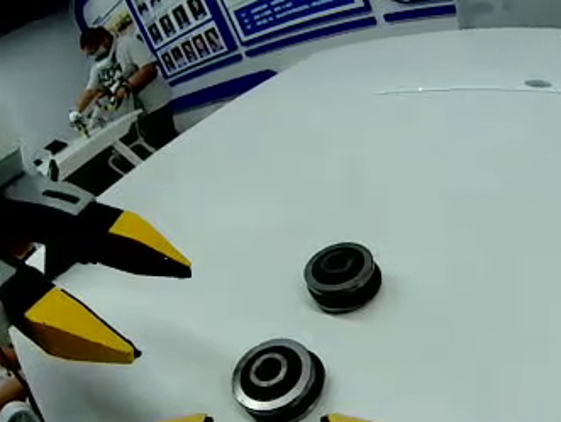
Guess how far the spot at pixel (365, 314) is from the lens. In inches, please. About 7.4 in.
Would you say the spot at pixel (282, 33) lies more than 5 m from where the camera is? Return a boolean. False
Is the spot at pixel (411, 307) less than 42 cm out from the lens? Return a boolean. True
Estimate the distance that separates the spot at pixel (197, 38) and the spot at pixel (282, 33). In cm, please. About 88.6 cm.
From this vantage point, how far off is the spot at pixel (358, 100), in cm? About 52.6 cm.
